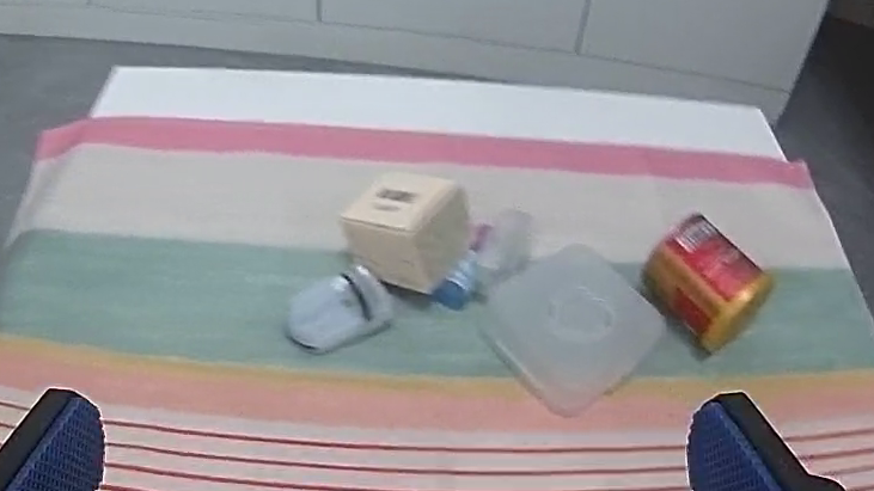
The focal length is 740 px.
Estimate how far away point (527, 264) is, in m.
0.437
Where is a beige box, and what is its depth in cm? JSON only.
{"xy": [408, 229], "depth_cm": 37.5}
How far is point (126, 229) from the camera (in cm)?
43.7
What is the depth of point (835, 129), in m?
1.326
